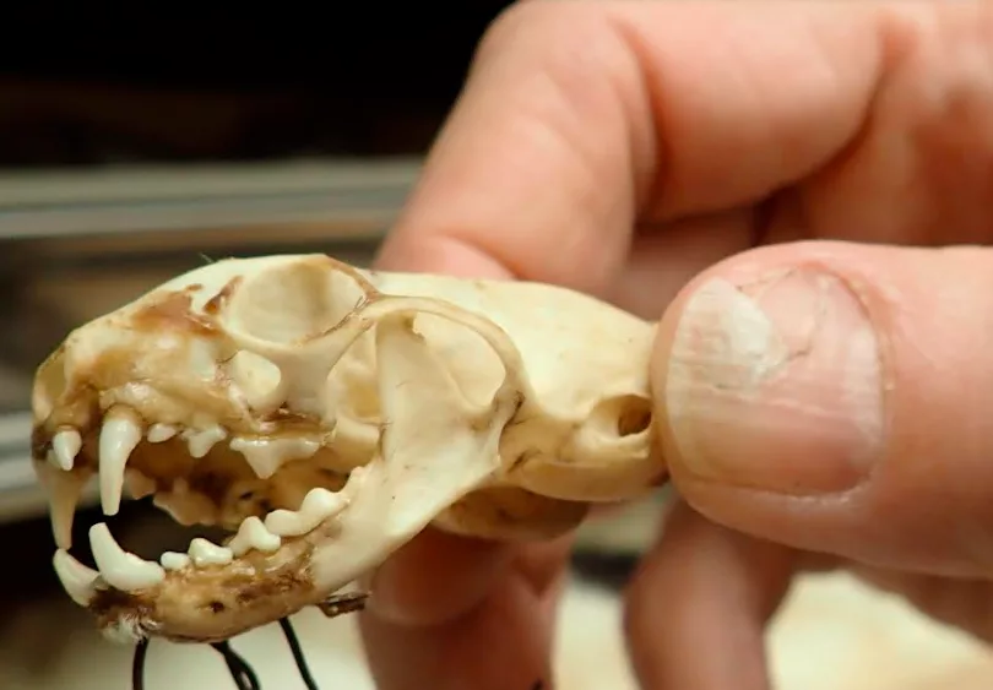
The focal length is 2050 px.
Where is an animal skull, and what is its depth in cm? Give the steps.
Location: (331, 432)
Edges: (42, 476), (645, 378)
Size in pixels = √((645 − 42)² + (476 − 378)²) = 611 px
Physical size ≈ 4.2 cm
Distance = focal length × physical size / size in pixels = 2050 × 4.2 / 611 = 14.1 cm
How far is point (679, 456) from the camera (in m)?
0.154
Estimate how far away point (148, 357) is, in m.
0.136
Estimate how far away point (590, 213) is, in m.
0.198
